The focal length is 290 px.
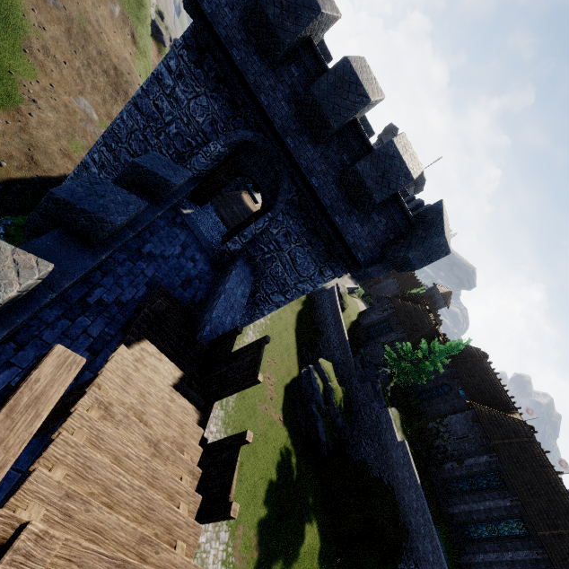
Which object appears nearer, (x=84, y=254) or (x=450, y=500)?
(x=84, y=254)

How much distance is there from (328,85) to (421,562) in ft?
97.5

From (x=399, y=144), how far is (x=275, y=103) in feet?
13.2

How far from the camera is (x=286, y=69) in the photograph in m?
8.61

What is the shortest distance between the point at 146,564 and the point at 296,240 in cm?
956

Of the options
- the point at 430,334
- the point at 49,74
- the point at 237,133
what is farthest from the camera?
the point at 430,334

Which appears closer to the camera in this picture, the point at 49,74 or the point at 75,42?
the point at 49,74

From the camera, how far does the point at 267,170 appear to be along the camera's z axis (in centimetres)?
1140

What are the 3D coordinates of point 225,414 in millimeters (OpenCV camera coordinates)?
(-4227, 9368, 20736)

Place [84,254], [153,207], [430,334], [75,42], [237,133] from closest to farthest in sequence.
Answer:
[84,254] → [153,207] → [237,133] → [75,42] → [430,334]

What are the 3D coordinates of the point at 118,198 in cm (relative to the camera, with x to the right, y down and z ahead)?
(-370, -192, 643)

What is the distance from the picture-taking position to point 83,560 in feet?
6.33

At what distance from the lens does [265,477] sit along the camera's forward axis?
21.0 m

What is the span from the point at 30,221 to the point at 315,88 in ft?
25.5

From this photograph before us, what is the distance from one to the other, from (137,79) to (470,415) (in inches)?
1854

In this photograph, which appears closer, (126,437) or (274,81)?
(126,437)

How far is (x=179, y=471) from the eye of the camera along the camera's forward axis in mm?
3575

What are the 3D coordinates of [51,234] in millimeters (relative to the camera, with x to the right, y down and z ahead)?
(-4588, -981, 5668)

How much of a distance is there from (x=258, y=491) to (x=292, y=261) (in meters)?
17.7

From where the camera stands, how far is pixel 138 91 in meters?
10.5

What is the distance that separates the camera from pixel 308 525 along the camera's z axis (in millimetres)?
21026

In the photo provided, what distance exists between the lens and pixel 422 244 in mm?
8934

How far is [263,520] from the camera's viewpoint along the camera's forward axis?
62.4ft
